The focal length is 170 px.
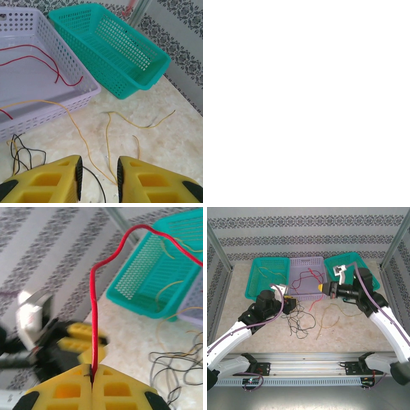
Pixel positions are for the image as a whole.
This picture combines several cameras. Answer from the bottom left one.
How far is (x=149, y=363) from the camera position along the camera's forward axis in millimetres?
463

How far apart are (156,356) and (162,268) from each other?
324mm

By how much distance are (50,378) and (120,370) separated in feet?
1.09

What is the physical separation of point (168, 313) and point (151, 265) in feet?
0.91

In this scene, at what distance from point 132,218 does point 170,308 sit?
0.56m

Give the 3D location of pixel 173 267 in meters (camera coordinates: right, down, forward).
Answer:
(0.245, -0.141, 0.584)

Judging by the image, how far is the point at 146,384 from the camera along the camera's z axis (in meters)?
0.44

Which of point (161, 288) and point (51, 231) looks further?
point (51, 231)

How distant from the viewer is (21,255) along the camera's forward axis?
639 mm

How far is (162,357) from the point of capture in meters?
0.45

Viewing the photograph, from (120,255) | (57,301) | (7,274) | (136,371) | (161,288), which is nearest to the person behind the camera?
(136,371)

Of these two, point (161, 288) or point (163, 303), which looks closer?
point (163, 303)

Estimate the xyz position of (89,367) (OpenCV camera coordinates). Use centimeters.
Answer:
(-0.6, 3.0, 8.5)

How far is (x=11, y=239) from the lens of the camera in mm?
608

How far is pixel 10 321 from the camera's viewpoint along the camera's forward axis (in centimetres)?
68.2

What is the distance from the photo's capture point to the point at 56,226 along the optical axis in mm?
677

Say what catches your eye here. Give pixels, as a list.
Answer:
- red cable (92, 313)

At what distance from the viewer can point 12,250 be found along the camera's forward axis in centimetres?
61.9
